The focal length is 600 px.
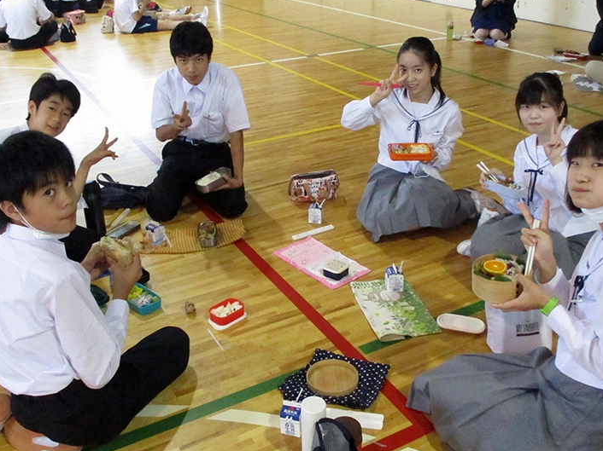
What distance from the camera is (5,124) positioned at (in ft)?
20.3

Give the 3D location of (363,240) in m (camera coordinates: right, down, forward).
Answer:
(0.39, 0.10, 3.84)

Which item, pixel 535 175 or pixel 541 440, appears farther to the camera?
pixel 535 175

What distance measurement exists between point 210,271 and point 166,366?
1.06m

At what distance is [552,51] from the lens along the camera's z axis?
27.3 ft

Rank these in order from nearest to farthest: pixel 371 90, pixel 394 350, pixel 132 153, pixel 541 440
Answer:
pixel 541 440, pixel 394 350, pixel 132 153, pixel 371 90

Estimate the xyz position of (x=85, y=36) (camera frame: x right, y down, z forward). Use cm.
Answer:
(-401, -352, 1111)

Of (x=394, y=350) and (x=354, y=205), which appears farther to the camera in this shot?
(x=354, y=205)

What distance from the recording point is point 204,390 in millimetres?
2675

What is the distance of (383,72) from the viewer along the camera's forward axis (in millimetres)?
7523

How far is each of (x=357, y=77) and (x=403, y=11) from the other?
4978 millimetres

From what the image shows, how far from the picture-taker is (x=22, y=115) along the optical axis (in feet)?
21.2

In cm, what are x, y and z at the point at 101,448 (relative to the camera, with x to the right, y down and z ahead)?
(-80, 89, 242)

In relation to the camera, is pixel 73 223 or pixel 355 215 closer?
pixel 73 223

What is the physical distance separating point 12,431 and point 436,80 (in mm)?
2998

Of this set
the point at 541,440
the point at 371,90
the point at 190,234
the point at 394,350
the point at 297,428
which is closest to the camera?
the point at 541,440

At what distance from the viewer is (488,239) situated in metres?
3.26

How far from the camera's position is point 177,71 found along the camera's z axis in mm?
4172

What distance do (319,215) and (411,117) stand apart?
0.88 m

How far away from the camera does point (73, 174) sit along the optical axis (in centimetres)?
209

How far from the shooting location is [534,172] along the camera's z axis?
322cm

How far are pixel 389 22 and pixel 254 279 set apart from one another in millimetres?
8311

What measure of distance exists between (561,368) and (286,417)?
41.1 inches
